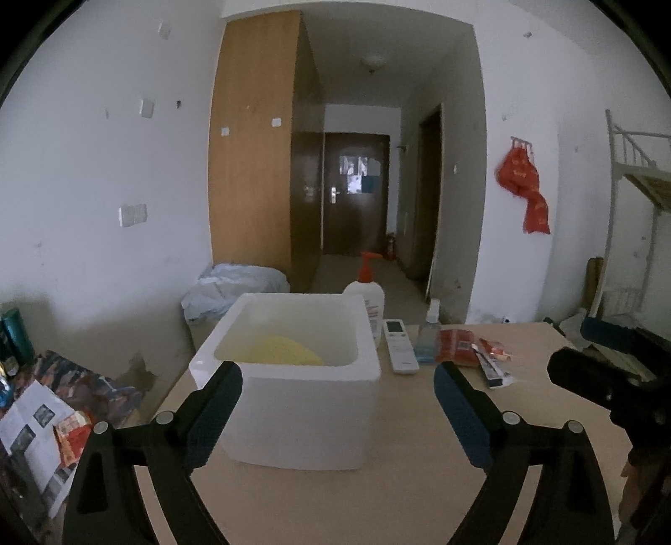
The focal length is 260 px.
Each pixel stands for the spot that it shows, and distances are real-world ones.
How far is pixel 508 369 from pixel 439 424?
0.225m

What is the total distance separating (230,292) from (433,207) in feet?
6.844

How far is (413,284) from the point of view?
120.03 inches

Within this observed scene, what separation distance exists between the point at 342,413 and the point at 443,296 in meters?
2.176

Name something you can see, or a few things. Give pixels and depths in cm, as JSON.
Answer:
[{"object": "white foam box", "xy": [294, 403], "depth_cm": 21.0}, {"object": "tan table", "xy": [420, 482], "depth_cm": 23.8}]

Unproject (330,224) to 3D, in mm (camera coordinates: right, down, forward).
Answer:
(-98, -1066, 4011)

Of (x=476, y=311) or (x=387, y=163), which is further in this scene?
(x=387, y=163)

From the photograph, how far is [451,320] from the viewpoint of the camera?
197.0 centimetres

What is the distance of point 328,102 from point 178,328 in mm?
3771

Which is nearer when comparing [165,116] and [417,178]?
[165,116]

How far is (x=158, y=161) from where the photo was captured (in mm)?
953

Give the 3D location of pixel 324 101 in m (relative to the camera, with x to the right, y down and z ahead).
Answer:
(-0.178, -2.806, 3.050)

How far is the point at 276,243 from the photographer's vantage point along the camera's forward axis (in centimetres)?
167.6

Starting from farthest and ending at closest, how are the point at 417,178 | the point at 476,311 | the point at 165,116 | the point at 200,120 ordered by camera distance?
the point at 417,178 > the point at 476,311 > the point at 200,120 > the point at 165,116

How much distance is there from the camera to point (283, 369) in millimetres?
210

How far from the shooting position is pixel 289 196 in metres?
1.558

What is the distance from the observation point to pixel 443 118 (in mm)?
1861

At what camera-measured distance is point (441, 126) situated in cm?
191.8
